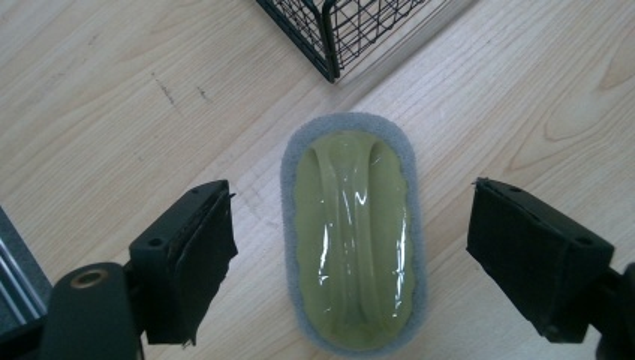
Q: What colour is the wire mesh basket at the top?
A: Black or very dark green
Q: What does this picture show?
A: An oval scrubber with a glossy handle lies on a wood-grain surface between the two dark jaws of a gripper.
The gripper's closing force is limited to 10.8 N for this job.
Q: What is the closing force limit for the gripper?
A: The closing force limit is 10.8 N.
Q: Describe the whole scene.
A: A gripper's two dark jaws reach in from the left and right over a light wood-grain surface. An oval scrubber with a shiny grip and a soft-looking rim lies between them. Part of a wire mesh basket shows at the top edge.
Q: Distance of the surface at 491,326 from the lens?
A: ~18.6 centimetres
